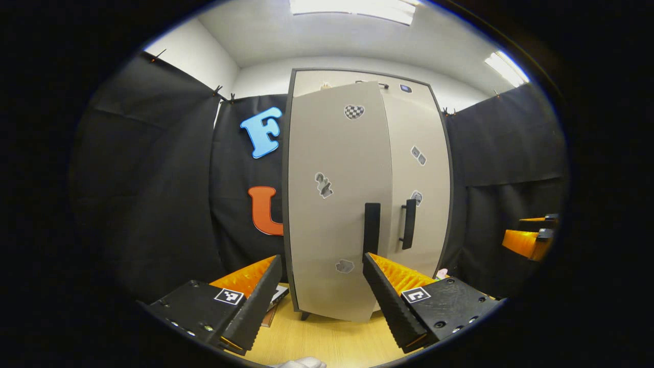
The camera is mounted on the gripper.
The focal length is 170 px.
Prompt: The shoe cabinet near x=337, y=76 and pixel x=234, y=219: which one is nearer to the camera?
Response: the shoe cabinet near x=337, y=76

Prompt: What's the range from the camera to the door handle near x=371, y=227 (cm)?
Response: approximately 28.2 cm

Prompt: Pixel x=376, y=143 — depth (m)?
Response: approximately 0.281 m

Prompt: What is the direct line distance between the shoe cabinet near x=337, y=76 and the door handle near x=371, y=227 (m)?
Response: approximately 0.489 m

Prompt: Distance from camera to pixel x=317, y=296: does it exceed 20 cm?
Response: yes

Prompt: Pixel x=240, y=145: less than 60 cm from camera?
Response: no

